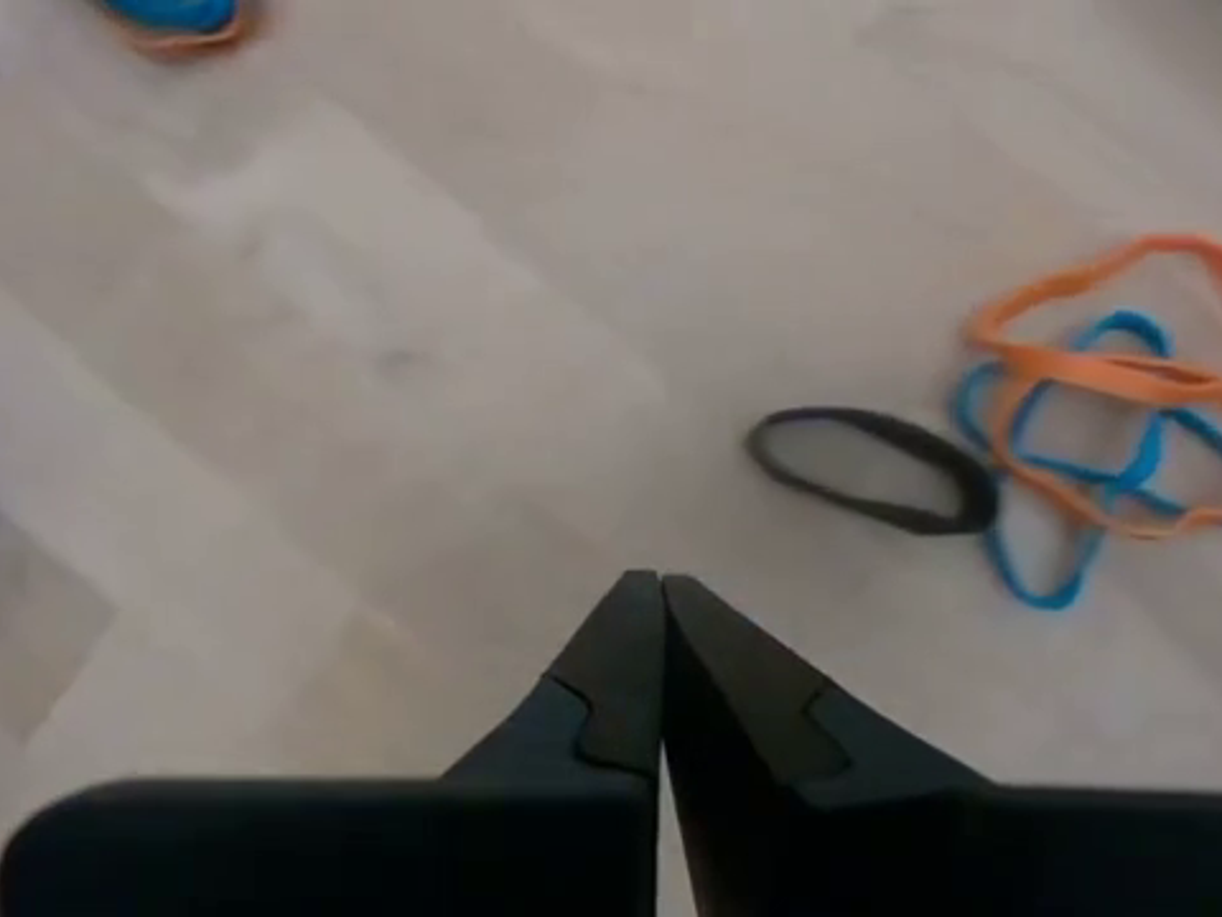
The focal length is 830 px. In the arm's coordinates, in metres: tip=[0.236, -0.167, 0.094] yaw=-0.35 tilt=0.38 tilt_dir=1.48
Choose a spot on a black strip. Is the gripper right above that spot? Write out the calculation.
Black strip: at (887, 429)
Going straight down, the gripper lands at: (670, 541)
Offset right in the picture ≈ 0.051 m
Offset up in the picture ≈ 0.028 m
Picture right, in the arm's axes = (cos(yaw), sin(yaw)) = (cos(-0.35), sin(-0.35)) = (0.939, -0.343)
Picture up, in the arm's axes = (-sin(yaw), cos(yaw)) = (0.343, 0.939)
Move = offset right * picture right + offset up * picture up = 0.051 * (0.939, -0.343) + 0.028 * (0.343, 0.939) = (0.057, 0.009) m
New position = tip + move = (0.236, -0.167) + (0.057, 0.009) = (0.293, -0.158) m
Length of the move = sqrt(0.057^2 + 0.009^2) = 0.058 m
Lined up (within 0.02 m)? 0.058 >= 0.02, so no
